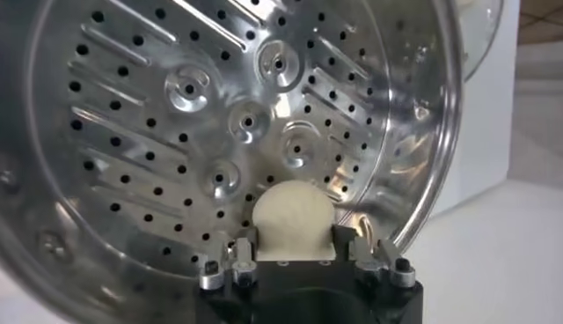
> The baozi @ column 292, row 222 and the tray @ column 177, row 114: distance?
12.1 centimetres
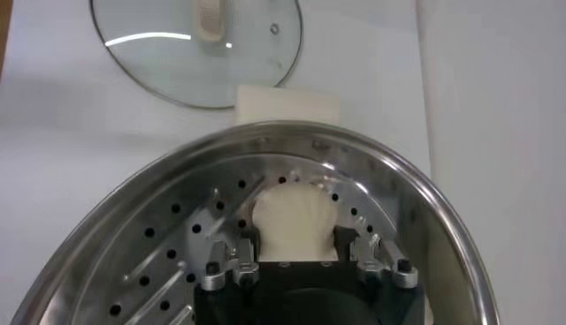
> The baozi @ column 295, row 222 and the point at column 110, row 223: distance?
13.2 centimetres
